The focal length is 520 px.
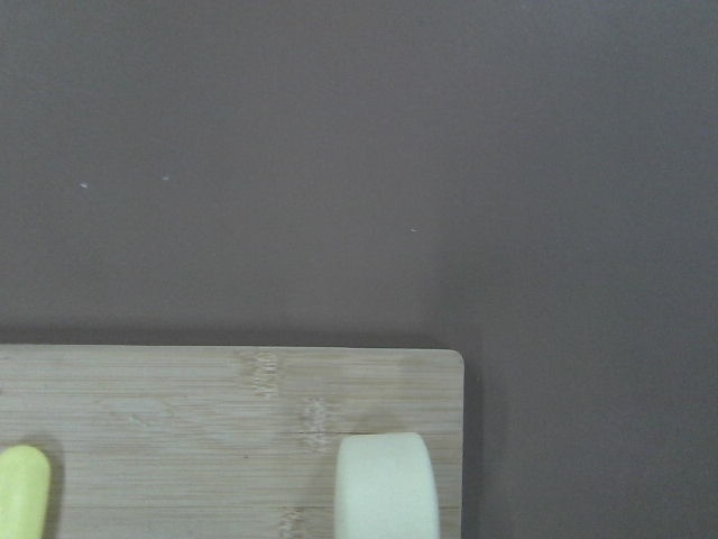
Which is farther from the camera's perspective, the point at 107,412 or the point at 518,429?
the point at 518,429

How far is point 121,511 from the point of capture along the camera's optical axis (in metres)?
0.210

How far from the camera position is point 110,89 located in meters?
0.234

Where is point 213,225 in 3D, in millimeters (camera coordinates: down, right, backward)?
(-21, -66, -235)

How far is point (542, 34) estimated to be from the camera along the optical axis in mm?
247

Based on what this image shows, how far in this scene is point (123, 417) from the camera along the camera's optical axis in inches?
8.37

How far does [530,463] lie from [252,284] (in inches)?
5.94

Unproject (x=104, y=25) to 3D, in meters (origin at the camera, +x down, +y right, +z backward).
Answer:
(-0.112, -0.115, -0.235)

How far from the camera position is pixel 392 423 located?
0.219 metres

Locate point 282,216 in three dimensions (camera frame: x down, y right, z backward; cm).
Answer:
(-2.5, -3.5, -23.7)

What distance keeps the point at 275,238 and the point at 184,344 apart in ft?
0.202

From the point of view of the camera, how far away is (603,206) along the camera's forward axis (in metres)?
0.247

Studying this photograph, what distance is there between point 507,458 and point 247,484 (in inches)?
4.59

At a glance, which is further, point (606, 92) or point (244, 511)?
point (606, 92)

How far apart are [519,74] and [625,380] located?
0.152m

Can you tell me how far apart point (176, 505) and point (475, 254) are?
0.167m

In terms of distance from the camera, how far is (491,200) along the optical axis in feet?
0.799

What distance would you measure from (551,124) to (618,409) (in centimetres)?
13.8

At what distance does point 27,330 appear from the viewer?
8.94 inches

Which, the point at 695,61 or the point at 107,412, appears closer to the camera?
the point at 107,412

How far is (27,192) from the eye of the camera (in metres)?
0.230
